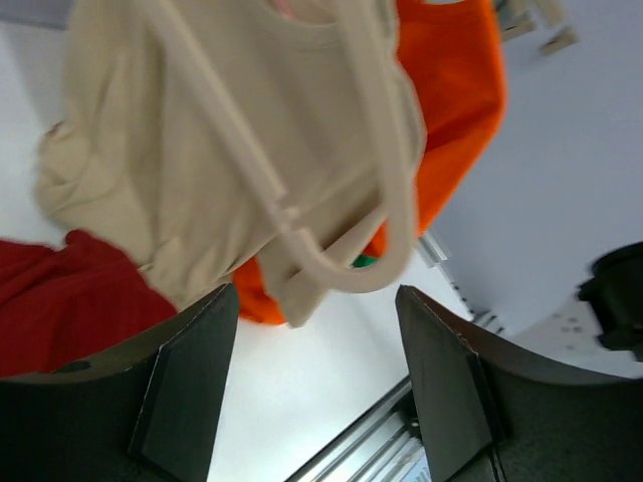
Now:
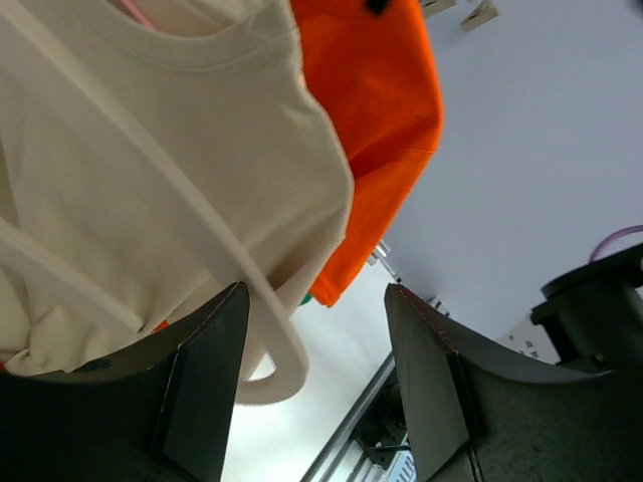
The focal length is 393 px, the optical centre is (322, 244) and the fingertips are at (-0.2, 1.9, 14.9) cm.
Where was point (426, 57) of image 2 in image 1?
[495, 55]
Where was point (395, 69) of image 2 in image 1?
[468, 64]
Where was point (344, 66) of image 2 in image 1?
[426, 62]
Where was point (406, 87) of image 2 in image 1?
[476, 79]
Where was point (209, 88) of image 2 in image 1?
[326, 62]
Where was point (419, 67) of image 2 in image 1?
[488, 63]
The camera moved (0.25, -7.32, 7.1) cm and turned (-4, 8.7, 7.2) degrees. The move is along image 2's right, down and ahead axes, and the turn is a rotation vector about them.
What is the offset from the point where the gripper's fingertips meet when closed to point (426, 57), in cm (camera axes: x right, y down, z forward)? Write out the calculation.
In image 1: (495, 55)
Lens distortion: small
Corrected for the turn = (495, 55) rotated by (4, -8.7, -7.2) degrees = (407, 14)
Shift in y = 14 − 57 = -43 px
Pixels from centre = 14 − 244 = -230 px
Depth = (focal length × move down − pixels from centre × move ahead) / shift = (393 × (-7.32) − (-230) × 7.1) / (-43) = (-2876.76 − (-1633)) / (-43) = -1243.76 / (-43) = 28.9 cm
Right of the camera ≈ 7.6 cm
Down from the camera ≈ -13.9 cm
From the fingertips = (right, down, depth) − fingertips = (7.6, -13.9, 28.9) − (-0.2, 1.9, 14.9) = (7.8, -15.8, 14.0) cm
Would the fingertips close on that exact spot? no
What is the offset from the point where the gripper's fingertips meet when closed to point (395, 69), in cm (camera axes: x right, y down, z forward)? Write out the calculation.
In image 1: (468, 64)
Lens distortion: small
Corrected for the turn = (468, 64) rotated by (4, -8.7, -7.2) degrees = (382, 24)
Shift in y = 24 − 69 = -45 px
Pixels from centre = 24 − 244 = -220 px
Depth = (focal length × move down − pixels from centre × move ahead) / shift = (393 × (-7.32) − (-220) × 7.1) / (-45) = (-2876.76 − (-1562)) / (-45) = -1314.76 / (-45) = 29.2 cm
Right of the camera ≈ 5.4 cm
Down from the camera ≈ -13.2 cm
From the fingertips = (right, down, depth) − fingertips = (5.4, -13.2, 29.2) − (-0.2, 1.9, 14.9) = (5.6, -15.1, 14.3) cm
Would the fingertips close on that exact spot? no
